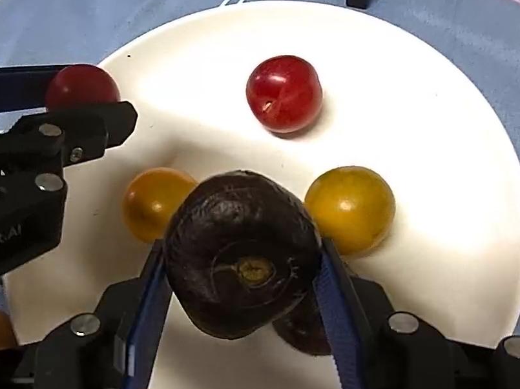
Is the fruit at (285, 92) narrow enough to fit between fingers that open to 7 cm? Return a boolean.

true

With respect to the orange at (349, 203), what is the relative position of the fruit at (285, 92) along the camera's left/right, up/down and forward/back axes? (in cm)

left 2.2 cm / up 4.9 cm / forward 4.0 cm

